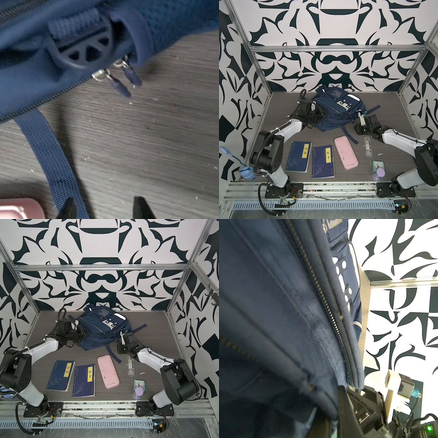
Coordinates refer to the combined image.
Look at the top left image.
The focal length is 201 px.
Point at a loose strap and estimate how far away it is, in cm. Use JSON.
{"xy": [55, 159], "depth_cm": 17.8}
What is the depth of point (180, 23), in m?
0.097
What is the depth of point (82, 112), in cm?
18.5
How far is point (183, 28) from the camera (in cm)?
9.9
